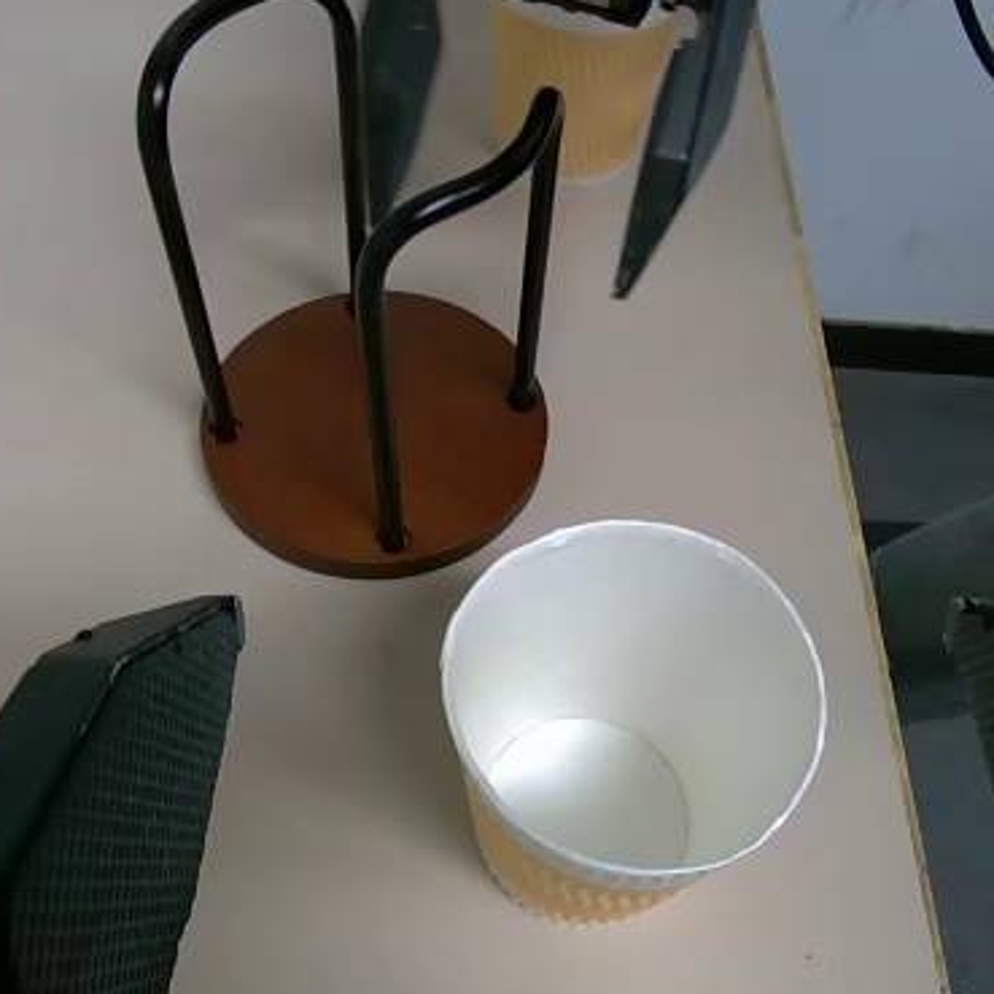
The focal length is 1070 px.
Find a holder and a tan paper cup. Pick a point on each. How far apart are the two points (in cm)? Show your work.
Holder: at (308, 437), depth ≈ 32.3 cm
Tan paper cup: at (602, 63), depth ≈ 33.6 cm
Offset across the image ≈ 15.1 cm
Depth offset = 33.6 - 32.3 = 1.3 cm
Straight-line distance = sqrt(offset across the image^2 + depth offset^2) = sqrt(15.1^2 + 1.3^2) = 15.2 cm
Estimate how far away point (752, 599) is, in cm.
22.2
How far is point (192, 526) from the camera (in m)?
0.316
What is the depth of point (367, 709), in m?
0.291
